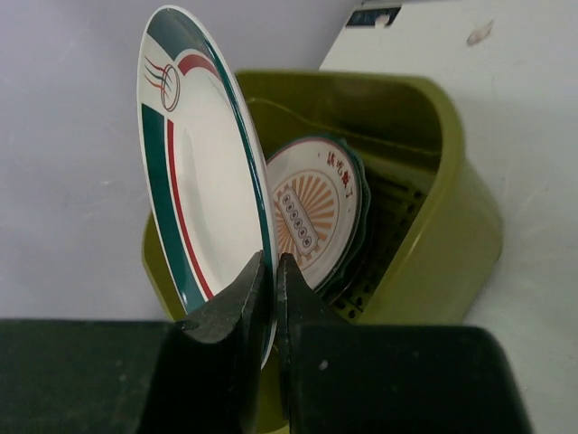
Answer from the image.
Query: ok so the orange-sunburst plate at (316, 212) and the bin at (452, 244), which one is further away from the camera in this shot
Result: the orange-sunburst plate
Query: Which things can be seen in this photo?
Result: A white plate with green and red markings, a round item with an orange sunburst, an olive-green bin, a dark gripper and a pale surface are in view.
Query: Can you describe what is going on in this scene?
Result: A dark gripper is holding a round, mostly white plate with green and red markings on its rim. Behind it, an olive-green bin sits on a pale surface, and inside the bin is another round item with an orange sunburst design.
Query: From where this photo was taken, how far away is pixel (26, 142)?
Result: roughly 483 millimetres
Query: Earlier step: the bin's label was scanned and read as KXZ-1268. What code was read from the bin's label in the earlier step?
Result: The code read from the bin's label was KXZ-1268.
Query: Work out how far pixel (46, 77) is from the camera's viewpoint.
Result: roughly 465 millimetres
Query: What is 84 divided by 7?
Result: It's 12.
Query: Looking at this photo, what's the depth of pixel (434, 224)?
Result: roughly 186 millimetres
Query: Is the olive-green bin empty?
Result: No, it isn't.
